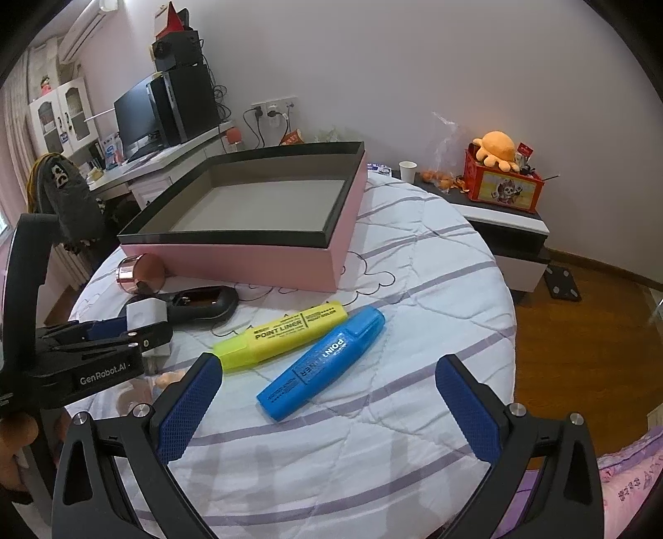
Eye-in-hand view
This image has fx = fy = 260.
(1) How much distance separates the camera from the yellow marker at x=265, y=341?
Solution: about 17.2 centimeters
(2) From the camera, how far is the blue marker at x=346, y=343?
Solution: about 16.4 centimeters
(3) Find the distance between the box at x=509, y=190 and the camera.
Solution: about 76.9 centimeters
